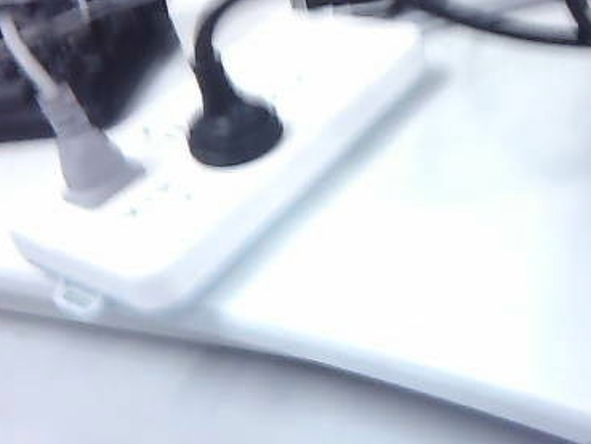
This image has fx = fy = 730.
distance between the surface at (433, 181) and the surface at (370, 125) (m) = 0.05
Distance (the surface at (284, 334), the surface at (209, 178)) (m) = 0.07
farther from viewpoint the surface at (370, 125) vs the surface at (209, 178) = surface at (370, 125)
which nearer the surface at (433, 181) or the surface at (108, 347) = surface at (433, 181)
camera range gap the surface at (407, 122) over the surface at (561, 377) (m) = 0.12
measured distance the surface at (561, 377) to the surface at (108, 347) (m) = 0.22
